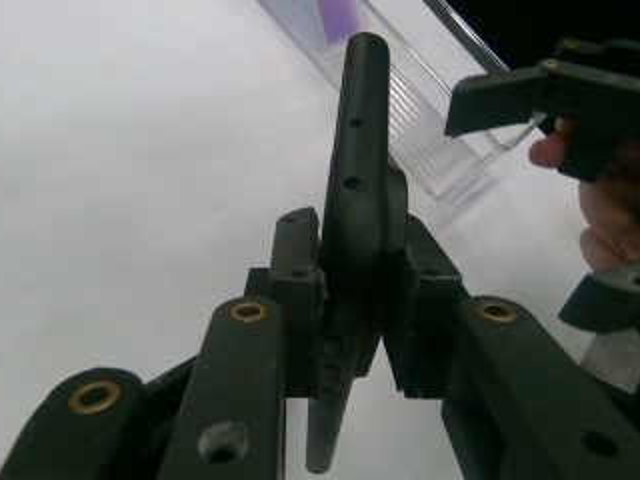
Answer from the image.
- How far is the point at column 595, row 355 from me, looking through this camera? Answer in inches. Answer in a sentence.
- The point at column 595, row 355 sits 14.5 inches from the camera.
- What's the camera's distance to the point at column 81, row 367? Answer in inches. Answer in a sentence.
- The point at column 81, row 367 has a depth from the camera of 7.8 inches.
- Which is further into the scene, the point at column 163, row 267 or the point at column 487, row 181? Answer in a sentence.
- In this photo, of the point at column 163, row 267 and the point at column 487, row 181, the more distant one is the point at column 487, row 181.
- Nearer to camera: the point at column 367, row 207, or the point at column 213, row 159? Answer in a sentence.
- Between the point at column 213, row 159 and the point at column 367, row 207, the nearer to the camera turns out to be the point at column 367, row 207.
